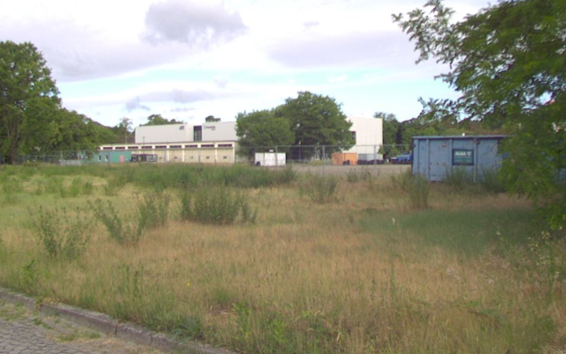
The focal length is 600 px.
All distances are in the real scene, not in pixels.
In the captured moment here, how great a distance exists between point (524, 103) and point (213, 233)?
609 centimetres

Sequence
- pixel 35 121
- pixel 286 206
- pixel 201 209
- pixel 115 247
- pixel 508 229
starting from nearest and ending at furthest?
pixel 508 229, pixel 115 247, pixel 201 209, pixel 286 206, pixel 35 121

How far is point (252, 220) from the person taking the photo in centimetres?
1265

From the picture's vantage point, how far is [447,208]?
1377 centimetres

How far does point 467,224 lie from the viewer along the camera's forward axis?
10.3 metres

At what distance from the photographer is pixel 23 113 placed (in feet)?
163

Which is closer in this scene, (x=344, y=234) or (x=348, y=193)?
(x=344, y=234)

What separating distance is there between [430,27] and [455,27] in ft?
1.31

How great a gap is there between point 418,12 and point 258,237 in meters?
4.55

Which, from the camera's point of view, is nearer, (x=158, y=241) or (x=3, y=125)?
(x=158, y=241)

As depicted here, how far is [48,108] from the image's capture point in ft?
175

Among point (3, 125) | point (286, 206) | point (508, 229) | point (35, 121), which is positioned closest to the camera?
point (508, 229)

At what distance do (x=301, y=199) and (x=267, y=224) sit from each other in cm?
443

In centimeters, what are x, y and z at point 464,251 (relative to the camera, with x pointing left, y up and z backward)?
(-243, -96, -823)

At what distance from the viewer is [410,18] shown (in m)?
9.75

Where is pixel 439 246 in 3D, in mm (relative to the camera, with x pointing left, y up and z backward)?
(-2230, -963, -8769)

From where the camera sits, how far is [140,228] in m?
12.0

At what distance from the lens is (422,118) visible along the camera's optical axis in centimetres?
851

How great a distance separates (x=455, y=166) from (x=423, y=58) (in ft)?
31.1

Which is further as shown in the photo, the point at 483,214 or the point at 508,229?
the point at 483,214

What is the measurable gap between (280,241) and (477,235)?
307 cm

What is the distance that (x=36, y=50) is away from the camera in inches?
2088

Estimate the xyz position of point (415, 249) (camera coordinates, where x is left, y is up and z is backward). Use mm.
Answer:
(-1888, -994, -8754)
